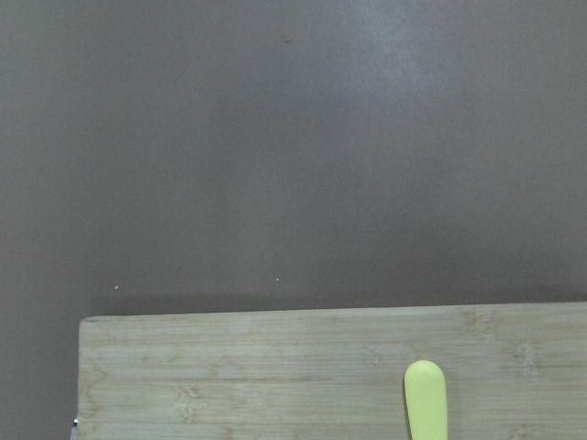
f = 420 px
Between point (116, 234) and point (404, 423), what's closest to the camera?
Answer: point (404, 423)
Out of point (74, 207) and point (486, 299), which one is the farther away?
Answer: point (74, 207)
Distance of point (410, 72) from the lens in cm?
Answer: around 27.8cm
